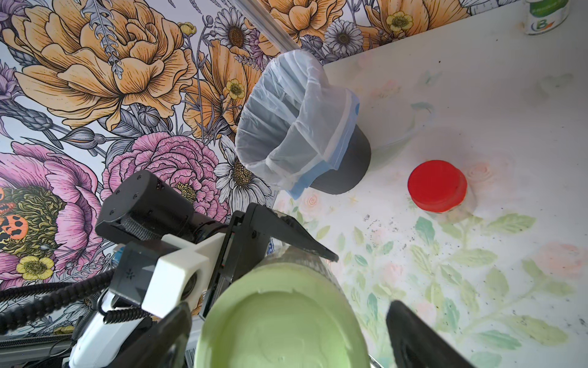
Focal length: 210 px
Along the camera's viewing axis, the spot at (247, 104) is 500 millimeters out.
A straight line from the red-lidded jar at (437, 184) to the spot at (247, 104) would be 420 millimeters long.
Along the camera's viewing axis, the red-lidded jar at (437, 184) is 296 millimeters out.
For the spot at (250, 109) versus the spot at (212, 129), the deeper object is the spot at (212, 129).
Along the optical axis, the spot at (495, 169) is offset behind the spot at (140, 257) by 226 millimeters.
The vector from the spot at (212, 129) to the spot at (272, 77) has a length of 280 millimeters.
